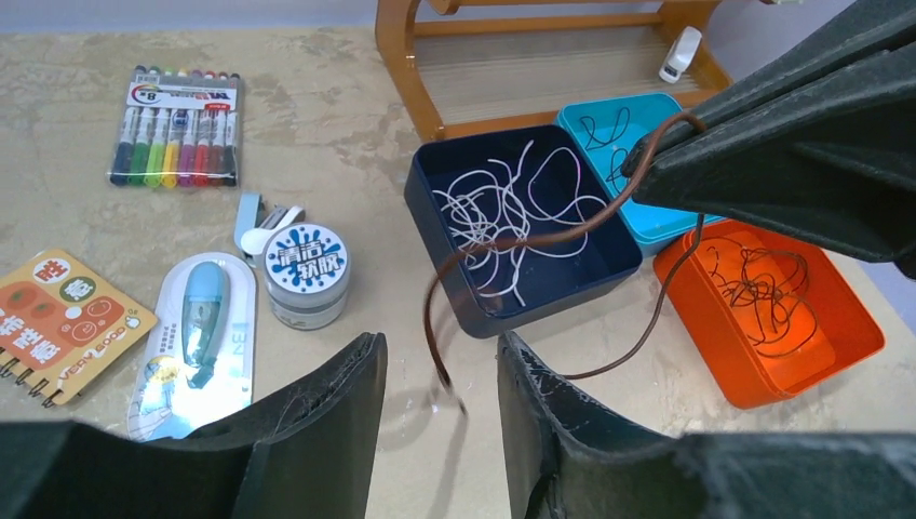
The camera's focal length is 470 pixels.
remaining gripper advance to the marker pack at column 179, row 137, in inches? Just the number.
11.6
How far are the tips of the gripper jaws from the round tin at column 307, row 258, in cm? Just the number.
22.7
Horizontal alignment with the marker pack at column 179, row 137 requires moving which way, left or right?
left
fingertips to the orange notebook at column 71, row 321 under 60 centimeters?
yes
